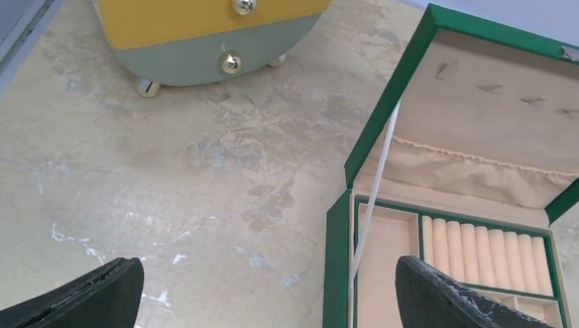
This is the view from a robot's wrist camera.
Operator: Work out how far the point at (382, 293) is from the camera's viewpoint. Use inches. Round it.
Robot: about 15 inches
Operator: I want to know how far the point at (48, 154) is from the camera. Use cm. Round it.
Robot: about 41 centimetres
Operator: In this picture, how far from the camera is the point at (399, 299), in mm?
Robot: about 141 millimetres
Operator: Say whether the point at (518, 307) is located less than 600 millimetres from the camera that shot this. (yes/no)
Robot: yes
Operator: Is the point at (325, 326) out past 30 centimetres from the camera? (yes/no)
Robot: yes
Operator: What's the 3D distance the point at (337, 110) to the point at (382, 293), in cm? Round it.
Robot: about 23 centimetres
